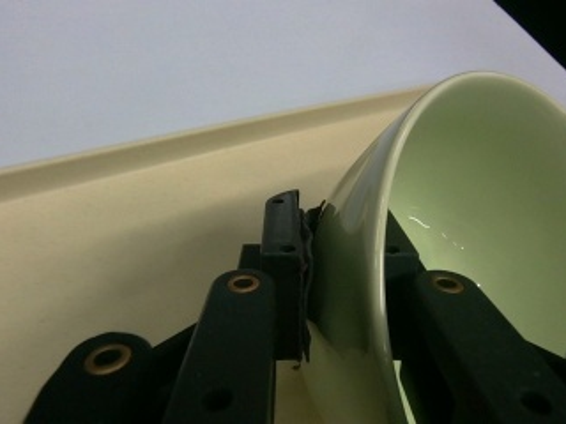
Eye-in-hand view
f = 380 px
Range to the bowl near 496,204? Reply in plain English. Roughly 17.4 centimeters from the viewpoint.
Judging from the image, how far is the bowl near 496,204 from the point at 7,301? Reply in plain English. I get 19.8 centimeters.
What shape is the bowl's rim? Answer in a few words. Round and curved
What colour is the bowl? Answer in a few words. Light green
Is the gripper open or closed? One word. Closed
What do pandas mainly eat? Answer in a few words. Mostly bamboo
